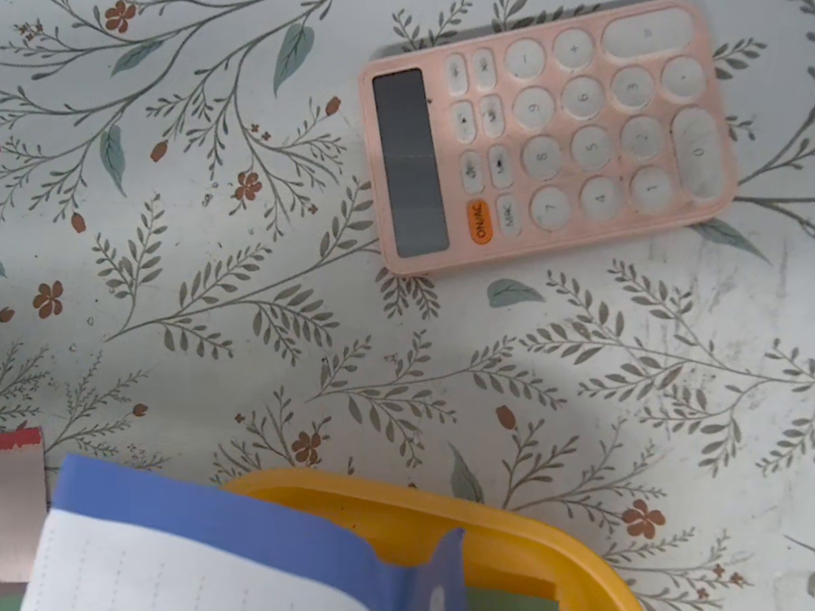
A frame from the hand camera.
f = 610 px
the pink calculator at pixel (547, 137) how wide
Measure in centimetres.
The breadth of the pink calculator at pixel (547, 137) is about 8.5cm.
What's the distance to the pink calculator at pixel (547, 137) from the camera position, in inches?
In this image, the depth of the pink calculator at pixel (547, 137) is roughly 9.5in.
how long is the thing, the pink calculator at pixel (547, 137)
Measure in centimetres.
Tip to tip, the pink calculator at pixel (547, 137) measures about 14.0cm.
